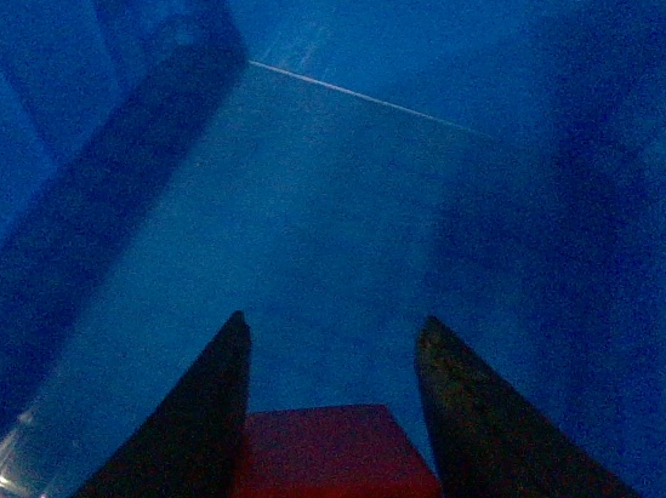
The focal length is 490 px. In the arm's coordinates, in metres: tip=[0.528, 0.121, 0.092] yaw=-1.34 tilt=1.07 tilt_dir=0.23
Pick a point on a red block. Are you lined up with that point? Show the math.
Red block: pixel (329, 450)
Spot straight below the gripper: (307, 429)
Gap right in the image ≈ -0.002 m
Gap up in the image ≈ -0.024 m
Image right, in the arm's axes = (cos(yaw), sin(yaw)) = (cos(-1.34), sin(-1.34)) = (0.229, -0.973)
Image up, in the arm's axes = (-sin(yaw), cos(yaw)) = (0.973, 0.229)
Move = gap right × image right + gap up × image up = -0.002 × (0.229, -0.973) + (-0.024) × (0.973, 0.229) = (-0.024, -0.004) m
New position = tip + move = (0.528, 0.121) + (-0.024, -0.004) = (0.504, 0.117) m
Length of the move = √((-0.024)² + (-0.004)²) = 0.024 m
Lined up (within 0.02 m)? 0.024 ≥ 0.02, so no
